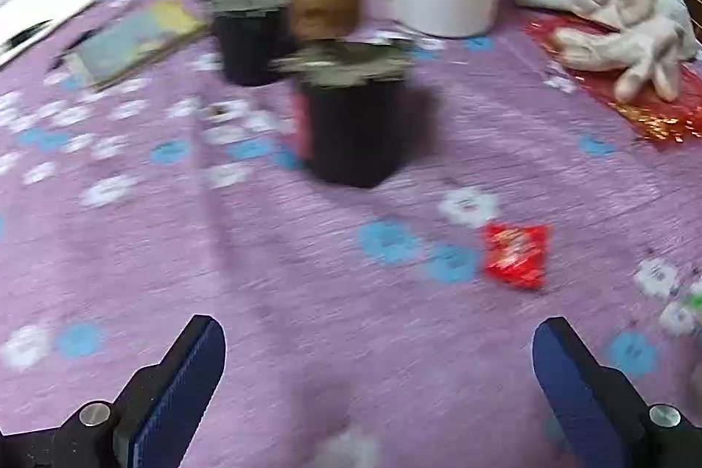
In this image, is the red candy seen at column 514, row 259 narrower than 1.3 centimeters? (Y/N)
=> N
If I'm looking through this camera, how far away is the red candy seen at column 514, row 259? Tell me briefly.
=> 19.1 centimeters.
